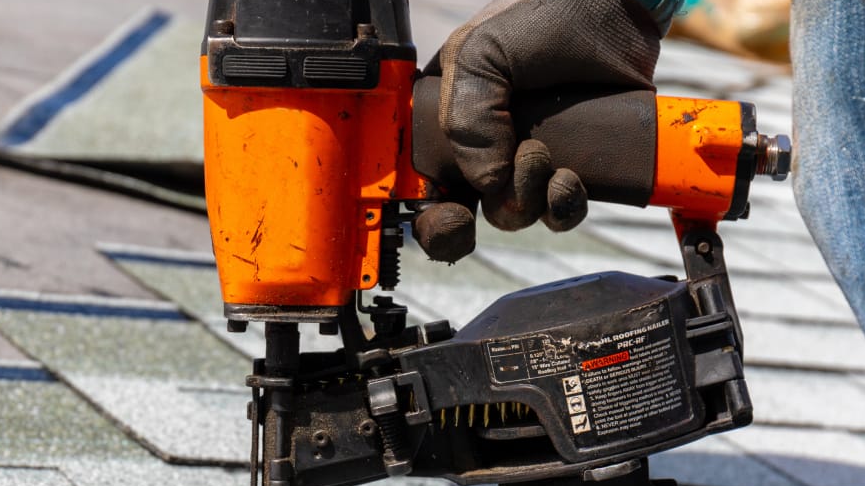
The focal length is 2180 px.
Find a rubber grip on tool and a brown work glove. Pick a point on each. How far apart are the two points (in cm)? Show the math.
Rubber grip on tool: pixel (566, 132), depth ≈ 94.3 cm
Brown work glove: pixel (529, 58), depth ≈ 92.6 cm
Difference in the image plane ≈ 3.3 cm
Depth difference = 94.3 - 92.6 = 1.7 cm
Straight-line distance = sqrt(difference in the image plane^2 + depth difference^2) = sqrt(3.3^2 + 1.7^2) = 3.7 cm
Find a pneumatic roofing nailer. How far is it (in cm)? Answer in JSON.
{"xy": [341, 241], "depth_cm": 94.6}
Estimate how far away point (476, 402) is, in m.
0.957
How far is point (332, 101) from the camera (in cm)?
92.7
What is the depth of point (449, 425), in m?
0.975
